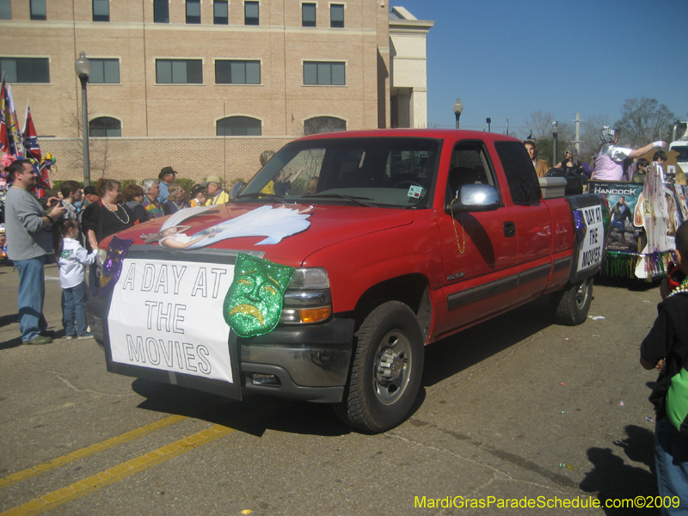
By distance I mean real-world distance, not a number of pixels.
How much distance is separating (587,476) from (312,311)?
5.99ft

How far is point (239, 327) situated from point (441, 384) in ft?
7.28

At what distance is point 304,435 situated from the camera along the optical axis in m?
4.03

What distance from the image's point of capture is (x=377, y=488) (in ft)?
10.9

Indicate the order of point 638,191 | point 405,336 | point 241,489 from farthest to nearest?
1. point 638,191
2. point 405,336
3. point 241,489

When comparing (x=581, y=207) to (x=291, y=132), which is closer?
(x=581, y=207)

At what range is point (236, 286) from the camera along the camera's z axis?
3473mm

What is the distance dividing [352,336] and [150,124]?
38.6 m

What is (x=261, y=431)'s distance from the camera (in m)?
4.09

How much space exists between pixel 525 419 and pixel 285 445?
1.69 metres

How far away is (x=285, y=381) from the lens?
11.3 ft

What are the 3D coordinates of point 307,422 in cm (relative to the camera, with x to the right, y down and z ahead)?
(-25, 114, 425)

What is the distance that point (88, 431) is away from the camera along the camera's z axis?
13.5 ft

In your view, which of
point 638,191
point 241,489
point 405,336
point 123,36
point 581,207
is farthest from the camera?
point 123,36

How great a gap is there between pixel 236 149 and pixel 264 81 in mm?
4897

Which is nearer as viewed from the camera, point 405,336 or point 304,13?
point 405,336

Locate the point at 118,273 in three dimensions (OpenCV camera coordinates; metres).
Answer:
(-1.46, 0.10, 3.98)

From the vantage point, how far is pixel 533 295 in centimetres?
585

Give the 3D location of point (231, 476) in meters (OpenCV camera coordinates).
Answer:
(-0.63, 1.23, 3.46)

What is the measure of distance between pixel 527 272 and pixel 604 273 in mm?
4856

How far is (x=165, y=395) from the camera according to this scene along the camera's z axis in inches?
189

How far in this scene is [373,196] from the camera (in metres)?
4.63

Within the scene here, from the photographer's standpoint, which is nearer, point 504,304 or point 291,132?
point 504,304
